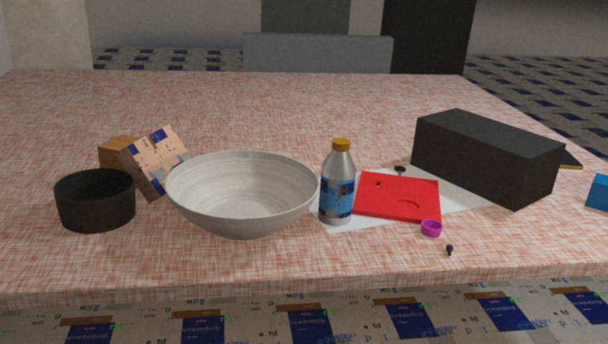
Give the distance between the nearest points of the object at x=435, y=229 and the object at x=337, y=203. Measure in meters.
0.118m

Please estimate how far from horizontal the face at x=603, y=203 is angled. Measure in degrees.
90°

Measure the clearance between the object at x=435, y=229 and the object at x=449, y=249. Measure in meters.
0.033m

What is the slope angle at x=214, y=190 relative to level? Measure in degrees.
42°

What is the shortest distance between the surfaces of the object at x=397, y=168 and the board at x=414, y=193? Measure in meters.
0.016m

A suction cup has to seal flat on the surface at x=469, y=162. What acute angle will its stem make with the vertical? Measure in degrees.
90°

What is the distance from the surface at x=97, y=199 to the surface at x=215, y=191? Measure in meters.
0.206m

